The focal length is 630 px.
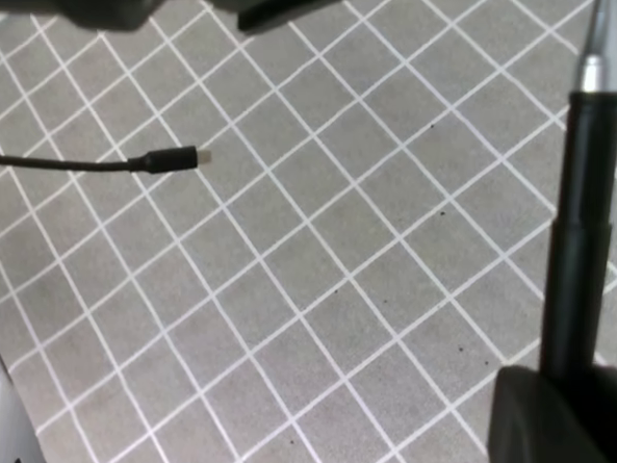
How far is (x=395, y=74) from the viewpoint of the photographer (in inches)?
15.94

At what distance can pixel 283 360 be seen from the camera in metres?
0.36

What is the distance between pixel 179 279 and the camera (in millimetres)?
389

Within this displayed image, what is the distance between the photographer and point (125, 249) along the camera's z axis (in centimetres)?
40.4

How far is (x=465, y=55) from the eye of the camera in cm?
39.8

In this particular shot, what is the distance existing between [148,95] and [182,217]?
0.10 metres

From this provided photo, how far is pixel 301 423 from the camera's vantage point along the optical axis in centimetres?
34.3

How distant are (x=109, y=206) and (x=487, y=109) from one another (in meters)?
0.25

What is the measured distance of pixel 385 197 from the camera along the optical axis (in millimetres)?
378

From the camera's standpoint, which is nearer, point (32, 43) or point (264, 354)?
point (264, 354)

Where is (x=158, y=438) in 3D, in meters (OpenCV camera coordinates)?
(-0.085, 0.117, 0.357)

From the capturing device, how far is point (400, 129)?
1.284ft

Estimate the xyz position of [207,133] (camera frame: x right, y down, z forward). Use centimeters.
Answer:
(-6.7, -6.5, 42.2)

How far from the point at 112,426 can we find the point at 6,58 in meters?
0.29

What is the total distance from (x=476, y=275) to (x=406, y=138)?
9.5 centimetres

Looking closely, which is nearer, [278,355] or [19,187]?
[278,355]
